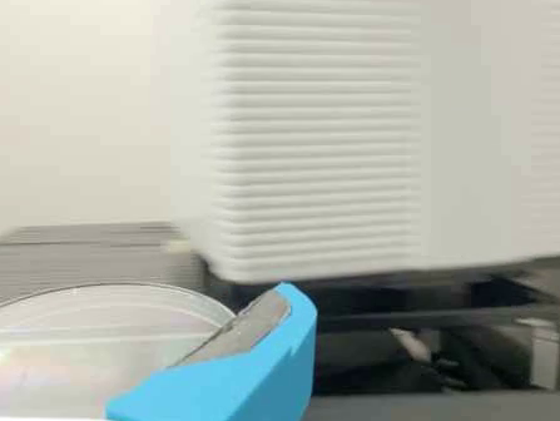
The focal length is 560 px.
1. is pixel [351, 219] more distant from the lens than pixel [333, 415]
yes
2. I need to know which is nearer the camera, pixel [271, 259] or pixel [92, 209].
pixel [271, 259]
3. Estimate depth: pixel [337, 58].
approximately 33.7 centimetres
4. Give the depth of pixel [400, 259] relative to the camera.
approximately 36.2 centimetres
5. Next, the distance between pixel [337, 58] and pixel [271, 259].
approximately 12.5 centimetres
